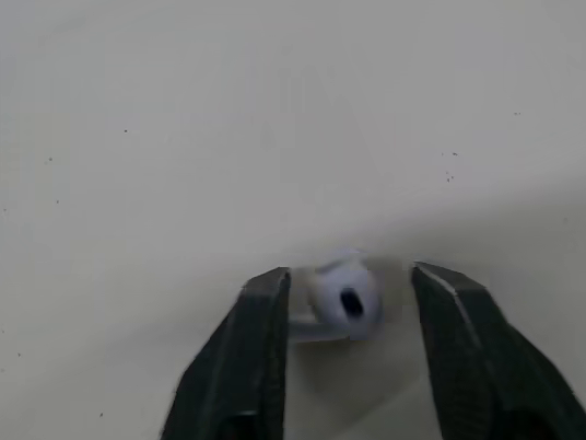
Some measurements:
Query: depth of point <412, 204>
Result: 11.0 cm
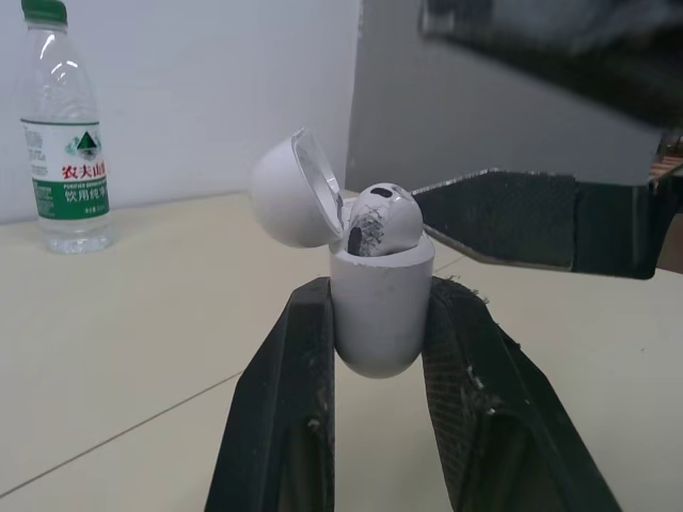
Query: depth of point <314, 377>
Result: 6.3 cm
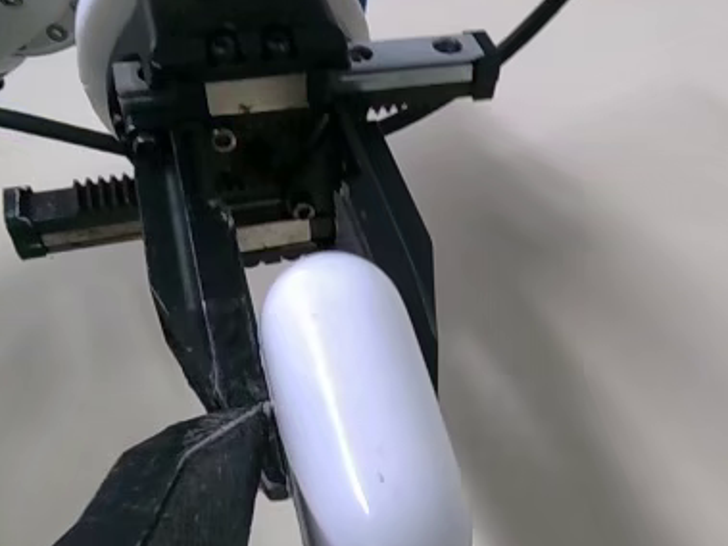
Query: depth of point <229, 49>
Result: 14.7 cm
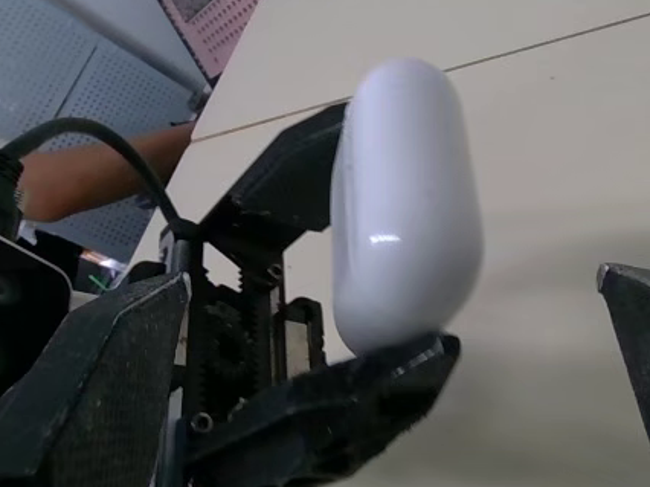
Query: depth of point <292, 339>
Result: 18.5 cm
